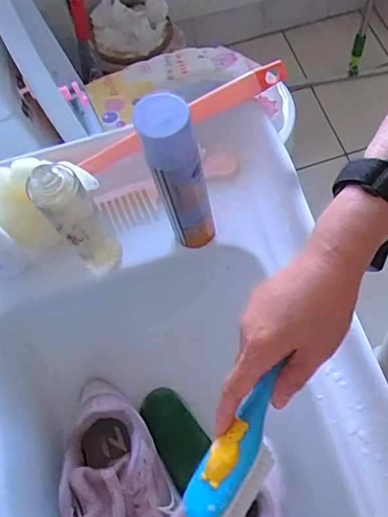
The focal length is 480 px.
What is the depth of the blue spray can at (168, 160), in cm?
44.3
